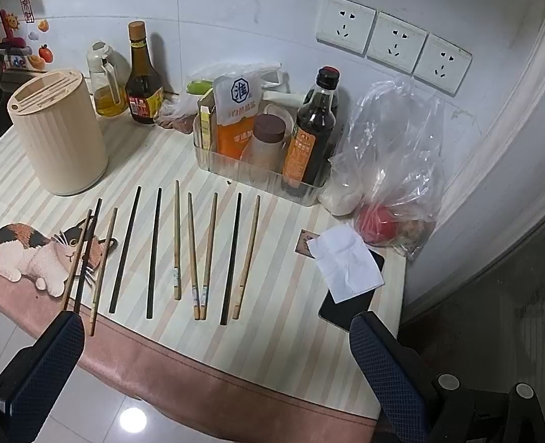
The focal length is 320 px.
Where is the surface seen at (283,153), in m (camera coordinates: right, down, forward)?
(0.021, -0.118, 0.552)

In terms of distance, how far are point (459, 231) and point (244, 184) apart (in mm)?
423

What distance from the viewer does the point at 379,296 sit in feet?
1.674

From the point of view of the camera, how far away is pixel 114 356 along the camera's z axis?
14.95 inches

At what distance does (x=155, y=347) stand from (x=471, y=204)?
55.0cm

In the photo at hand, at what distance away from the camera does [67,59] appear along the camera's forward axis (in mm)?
620

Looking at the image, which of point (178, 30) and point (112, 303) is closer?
point (112, 303)

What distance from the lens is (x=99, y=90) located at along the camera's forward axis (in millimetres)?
590

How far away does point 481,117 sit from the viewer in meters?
0.473

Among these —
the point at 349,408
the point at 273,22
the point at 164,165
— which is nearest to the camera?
the point at 349,408

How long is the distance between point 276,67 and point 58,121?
38.5 cm

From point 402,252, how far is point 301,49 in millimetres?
407

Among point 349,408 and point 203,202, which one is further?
point 203,202

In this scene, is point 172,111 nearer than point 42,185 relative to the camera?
No

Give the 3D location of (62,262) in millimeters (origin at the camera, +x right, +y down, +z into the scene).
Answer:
(-344, 70, 438)

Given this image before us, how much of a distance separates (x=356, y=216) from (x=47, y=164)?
0.552 m

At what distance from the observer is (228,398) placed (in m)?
0.382

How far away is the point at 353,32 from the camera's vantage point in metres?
0.444

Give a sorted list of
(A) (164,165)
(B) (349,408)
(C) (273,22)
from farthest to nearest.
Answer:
(A) (164,165), (C) (273,22), (B) (349,408)

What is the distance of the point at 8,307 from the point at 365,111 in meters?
0.642

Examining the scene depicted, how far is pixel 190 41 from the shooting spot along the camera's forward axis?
53.6cm

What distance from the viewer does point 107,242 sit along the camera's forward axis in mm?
473

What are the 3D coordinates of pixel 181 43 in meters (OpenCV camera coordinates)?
(-0.168, -0.358, 0.543)
